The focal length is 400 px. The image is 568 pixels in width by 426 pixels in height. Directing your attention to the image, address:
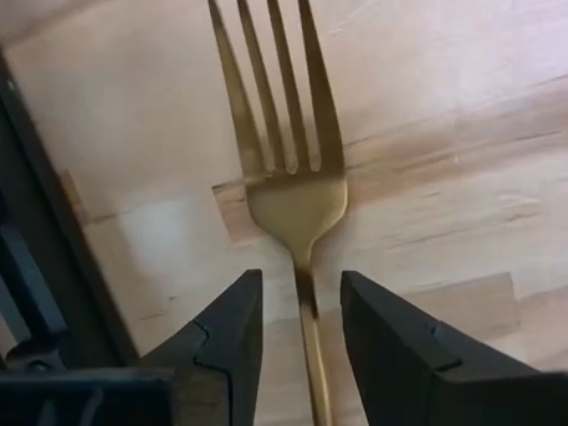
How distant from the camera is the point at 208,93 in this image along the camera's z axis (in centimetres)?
10.4

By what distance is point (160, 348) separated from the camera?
0.207 ft

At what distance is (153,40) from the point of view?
0.335ft

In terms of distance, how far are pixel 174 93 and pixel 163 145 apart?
0.048 ft

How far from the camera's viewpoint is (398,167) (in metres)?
0.104

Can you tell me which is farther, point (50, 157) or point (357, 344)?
point (50, 157)

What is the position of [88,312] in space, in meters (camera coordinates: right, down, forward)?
(-0.060, 0.031, 0.120)

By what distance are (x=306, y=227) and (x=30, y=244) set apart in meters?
0.075

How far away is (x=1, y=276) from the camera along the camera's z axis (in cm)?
10.7

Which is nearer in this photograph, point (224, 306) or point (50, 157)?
point (224, 306)

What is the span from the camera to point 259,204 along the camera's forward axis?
0.357ft

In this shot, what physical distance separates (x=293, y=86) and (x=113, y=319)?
0.089 metres

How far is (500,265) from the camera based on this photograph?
109mm

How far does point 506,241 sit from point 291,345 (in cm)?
6.7

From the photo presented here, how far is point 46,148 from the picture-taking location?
0.114 m

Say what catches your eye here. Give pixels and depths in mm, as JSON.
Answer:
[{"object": "gold fork", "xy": [280, 150], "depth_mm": 105}]

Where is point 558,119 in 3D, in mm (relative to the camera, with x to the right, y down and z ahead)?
(64, -22, 97)

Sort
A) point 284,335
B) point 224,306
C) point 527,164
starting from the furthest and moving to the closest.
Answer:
point 284,335 → point 527,164 → point 224,306
